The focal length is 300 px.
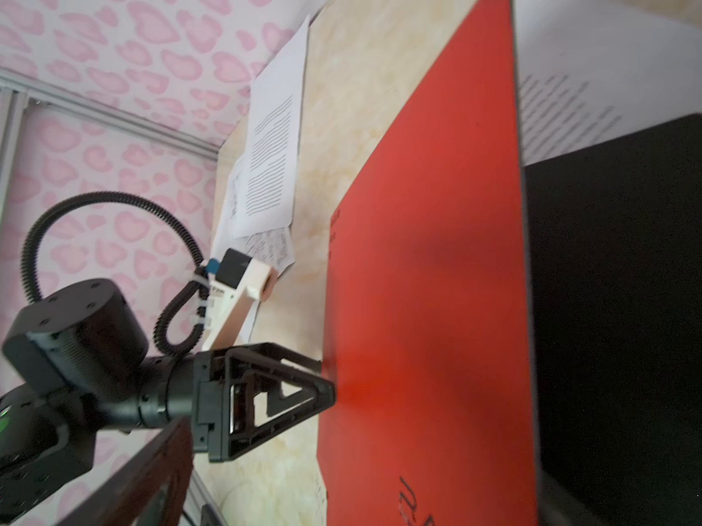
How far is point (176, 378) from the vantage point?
22.2 cm

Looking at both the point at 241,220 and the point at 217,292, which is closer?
the point at 217,292

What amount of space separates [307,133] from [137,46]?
1.281ft

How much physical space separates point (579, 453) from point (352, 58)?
0.372m

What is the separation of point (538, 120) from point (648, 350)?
0.412 ft

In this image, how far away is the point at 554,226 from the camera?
0.172 meters

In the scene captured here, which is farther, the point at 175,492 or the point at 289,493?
the point at 289,493

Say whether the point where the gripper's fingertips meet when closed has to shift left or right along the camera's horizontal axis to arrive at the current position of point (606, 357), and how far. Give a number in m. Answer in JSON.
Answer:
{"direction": "right", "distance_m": 0.128}

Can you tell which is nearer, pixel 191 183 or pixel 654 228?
pixel 654 228

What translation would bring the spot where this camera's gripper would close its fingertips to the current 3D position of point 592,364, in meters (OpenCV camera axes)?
(0.125, -0.005, 0.059)

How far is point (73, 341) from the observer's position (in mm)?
178

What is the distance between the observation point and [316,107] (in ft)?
1.266

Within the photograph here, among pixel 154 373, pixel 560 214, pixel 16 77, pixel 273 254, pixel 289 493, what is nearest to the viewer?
pixel 560 214

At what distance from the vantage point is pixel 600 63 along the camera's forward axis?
0.547ft

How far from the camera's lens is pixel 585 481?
14.8 centimetres

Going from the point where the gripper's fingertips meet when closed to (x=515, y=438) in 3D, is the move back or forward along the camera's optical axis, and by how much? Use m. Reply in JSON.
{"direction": "back", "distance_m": 0.027}

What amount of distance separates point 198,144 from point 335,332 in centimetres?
74.4

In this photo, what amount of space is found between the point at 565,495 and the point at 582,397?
0.361 feet

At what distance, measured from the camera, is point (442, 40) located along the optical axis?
0.803ft

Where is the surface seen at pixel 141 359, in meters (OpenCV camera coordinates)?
(-0.171, 0.073, 0.223)

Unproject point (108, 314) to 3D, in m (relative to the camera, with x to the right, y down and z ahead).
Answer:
(-0.172, 0.034, 0.193)

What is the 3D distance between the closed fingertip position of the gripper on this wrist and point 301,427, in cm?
26.7

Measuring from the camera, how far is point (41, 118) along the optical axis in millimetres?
573

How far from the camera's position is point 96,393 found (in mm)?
204

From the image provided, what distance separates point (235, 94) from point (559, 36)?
60.2 cm

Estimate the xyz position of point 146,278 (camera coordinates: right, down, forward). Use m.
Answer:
(-0.500, 0.036, 0.675)

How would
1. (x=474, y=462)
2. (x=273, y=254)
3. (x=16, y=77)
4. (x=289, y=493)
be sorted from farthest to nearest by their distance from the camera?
(x=16, y=77), (x=273, y=254), (x=289, y=493), (x=474, y=462)
